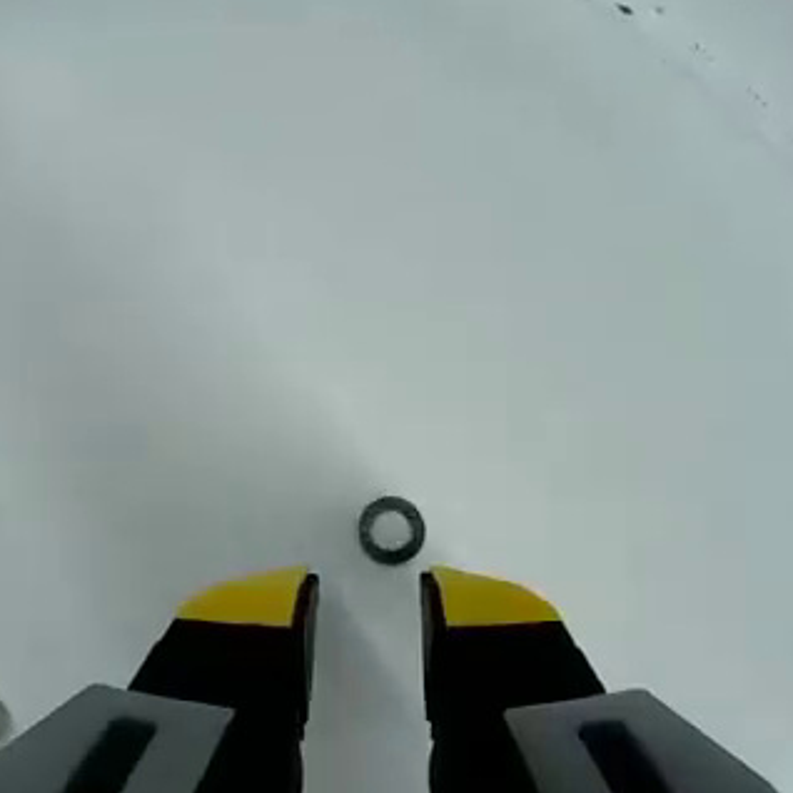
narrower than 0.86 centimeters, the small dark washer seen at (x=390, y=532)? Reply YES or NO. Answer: NO
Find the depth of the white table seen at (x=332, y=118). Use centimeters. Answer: 19.5 centimeters
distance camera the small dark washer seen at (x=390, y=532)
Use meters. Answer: 0.142 meters
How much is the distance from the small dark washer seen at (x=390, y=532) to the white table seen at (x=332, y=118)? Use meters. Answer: 0.152 meters
